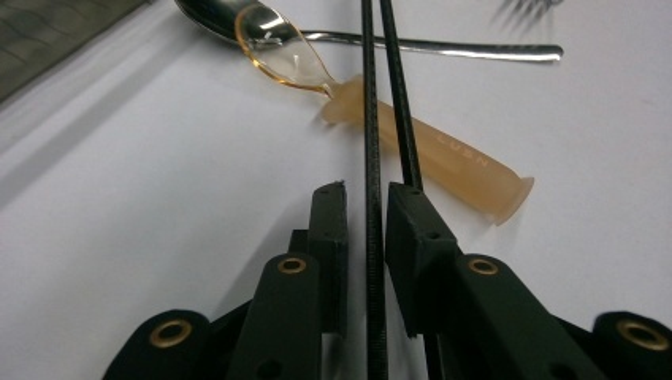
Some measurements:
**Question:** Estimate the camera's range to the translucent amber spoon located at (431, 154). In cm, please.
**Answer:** 12.4 centimetres

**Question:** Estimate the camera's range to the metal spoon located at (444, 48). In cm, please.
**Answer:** 17.0 centimetres

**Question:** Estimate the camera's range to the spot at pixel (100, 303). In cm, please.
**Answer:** 10.2 centimetres

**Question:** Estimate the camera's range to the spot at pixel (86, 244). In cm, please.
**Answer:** 10.9 centimetres

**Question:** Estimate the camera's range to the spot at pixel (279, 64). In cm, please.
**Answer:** 14.5 centimetres

